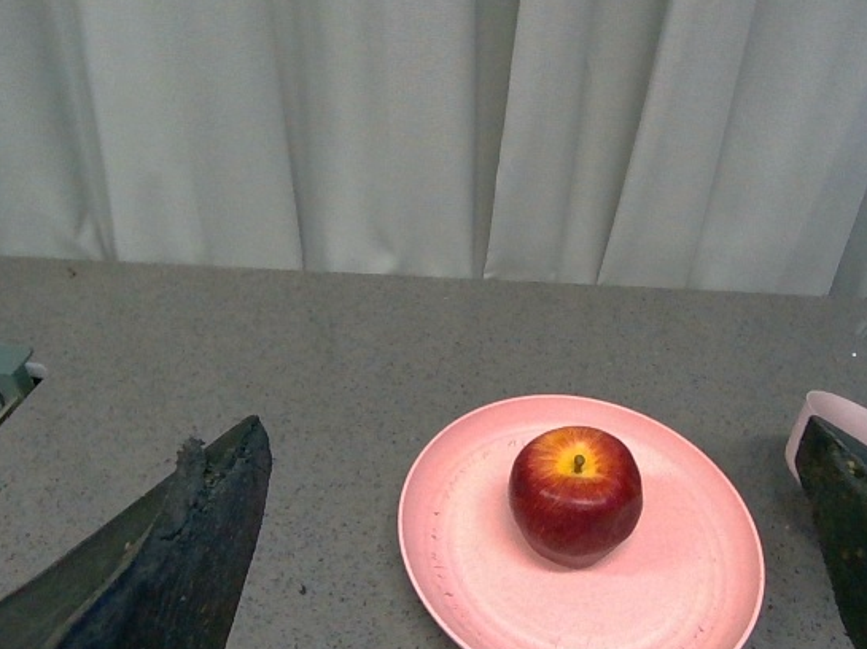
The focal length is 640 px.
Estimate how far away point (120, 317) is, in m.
0.62
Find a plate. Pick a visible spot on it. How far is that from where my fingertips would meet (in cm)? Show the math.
Where the fingertips would meet: pixel (532, 436), depth: about 10.2 cm
Plate: pixel (692, 582), depth: about 38.8 cm
Ahead = object depth - fingertip depth = 38.8 - 10.2 = 28.6 cm
Right of the fingertips: about 12.8 cm
Down from the fingertips: about 14.3 cm
Total distance = sqrt(ahead^2 + right^2 + down^2) = sqrt(28.6^2 + 12.8^2 + 14.3^2) = 34.4 cm
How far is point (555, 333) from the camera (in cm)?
62.4
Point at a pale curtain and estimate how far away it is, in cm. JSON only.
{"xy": [470, 89], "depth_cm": 59.7}
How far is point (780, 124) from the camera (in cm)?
61.5
